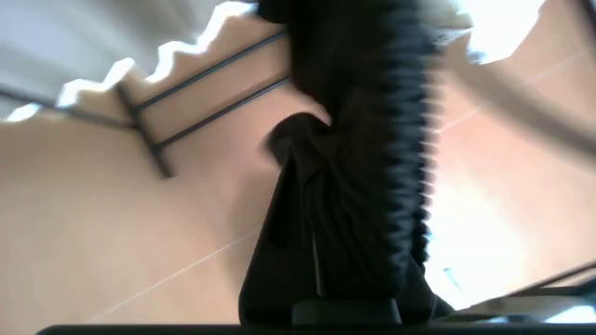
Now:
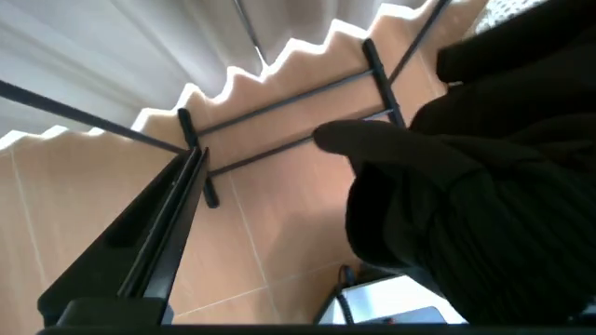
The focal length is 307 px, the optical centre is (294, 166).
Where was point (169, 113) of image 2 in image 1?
[102, 87]
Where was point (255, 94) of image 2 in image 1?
[190, 59]
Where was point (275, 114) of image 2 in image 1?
[213, 78]
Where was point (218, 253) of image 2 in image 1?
[180, 221]
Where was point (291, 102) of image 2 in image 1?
[227, 64]
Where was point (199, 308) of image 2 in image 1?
[171, 276]
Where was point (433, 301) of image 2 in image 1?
hidden
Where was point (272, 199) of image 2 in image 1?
[224, 161]
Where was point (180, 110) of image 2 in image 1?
[117, 87]
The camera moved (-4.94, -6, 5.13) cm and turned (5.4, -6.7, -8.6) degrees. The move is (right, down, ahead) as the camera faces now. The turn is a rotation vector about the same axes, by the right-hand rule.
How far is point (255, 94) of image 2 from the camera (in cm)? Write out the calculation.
Match in image 1: (190, 59)
Lens distortion: small
With the camera's turn undone = (190, 59) rotated by (-5.4, 6.7, 8.6) degrees = (245, 82)
Shift in y = 82 − 94 = -12 px
Pixels from centre = 82 − 166 = -84 px
Depth = (focal length × move down − pixels from centre × move ahead) ÷ shift = (307 × (-6) − (-84) × 5.13) ÷ (-12) = (-1842 − (-430.92)) ÷ (-12) = -1411.08 ÷ (-12) = 117.6 cm
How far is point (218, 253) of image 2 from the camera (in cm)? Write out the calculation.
Match in image 1: (180, 221)
Lens distortion: small
With the camera's turn undone = (180, 221) rotated by (-5.4, 6.7, 8.6) degrees = (209, 234)
Shift in y = 234 − 253 = -19 px
Pixels from centre = 234 − 166 = 68 px
Depth = (focal length × move down − pixels from centre × move ahead) ÷ shift = (307 × (-6) − 68 × 5.13) ÷ (-19) = (-1842 − 348.84) ÷ (-19) = -2190.84 ÷ (-19) = 115.3 cm
